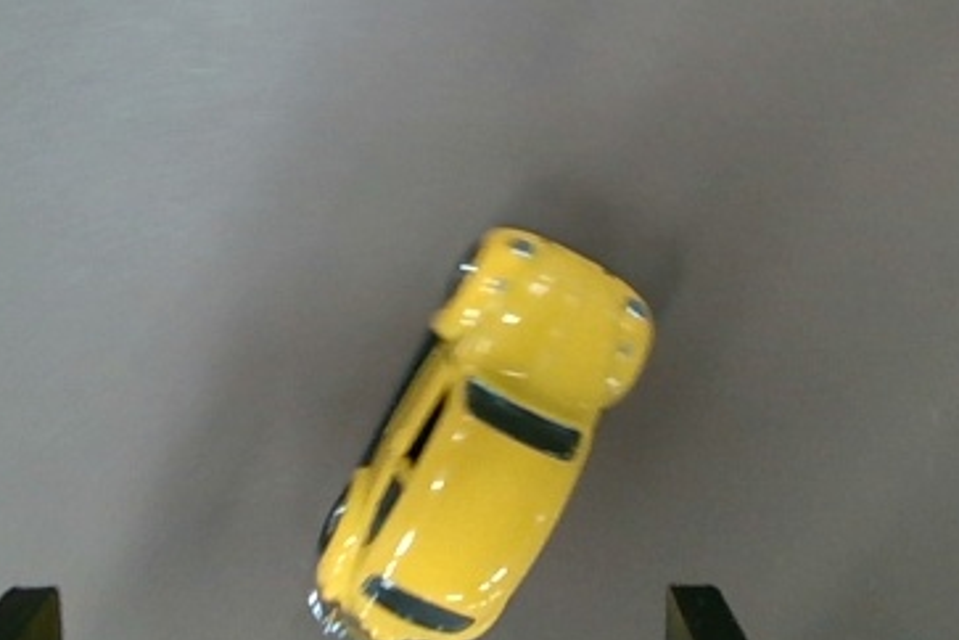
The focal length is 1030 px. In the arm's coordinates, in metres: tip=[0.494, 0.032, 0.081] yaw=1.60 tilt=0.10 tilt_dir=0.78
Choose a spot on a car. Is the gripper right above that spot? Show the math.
Car: pixel (466, 477)
Where the gripper would land: (365, 410)
Gap right in the image ≈ 0.022 m
Gap up in the image ≈ -0.005 m
Image right, in the arm's axes = (cos(yaw), sin(yaw)) = (cos(1.60), sin(1.60)) = (-0.029, 1.000)
Image up, in the arm's axes = (-sin(yaw), cos(yaw)) = (-1.000, -0.029)
Move = gap right × image right + gap up × image up = 0.022 × (-0.029, 1.000) + (-0.005) × (-1.000, -0.029) = (0.004, 0.022) m
Target = tip + move = (0.494, 0.032) + (0.004, 0.022) = (0.498, 0.054) m
Length of the move = √(0.004² + 0.022²) = 0.022 m
Lined up (within 0.02 m)? 0.022 ≥ 0.02, so no
